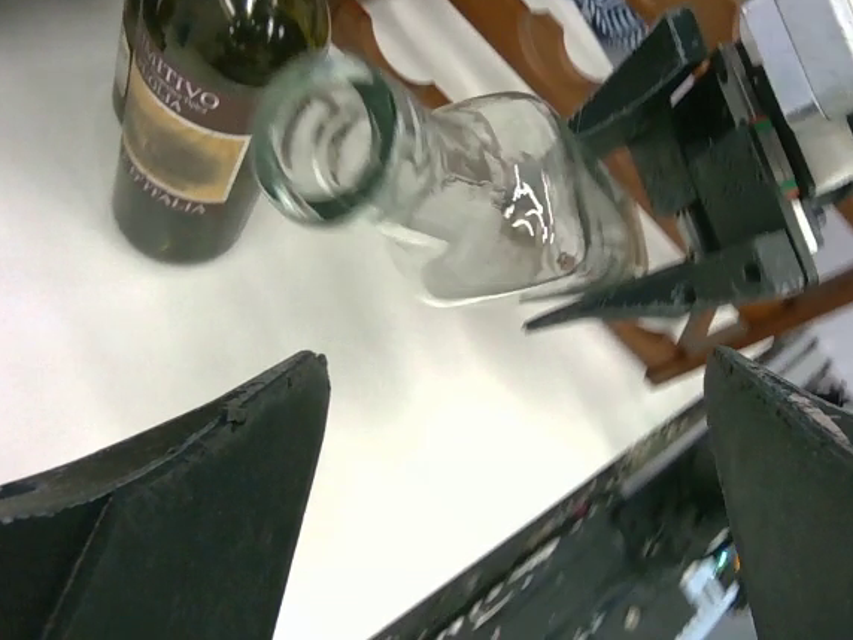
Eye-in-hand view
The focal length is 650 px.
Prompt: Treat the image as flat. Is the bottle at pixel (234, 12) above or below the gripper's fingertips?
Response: Above

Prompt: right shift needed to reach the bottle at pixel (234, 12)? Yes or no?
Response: No

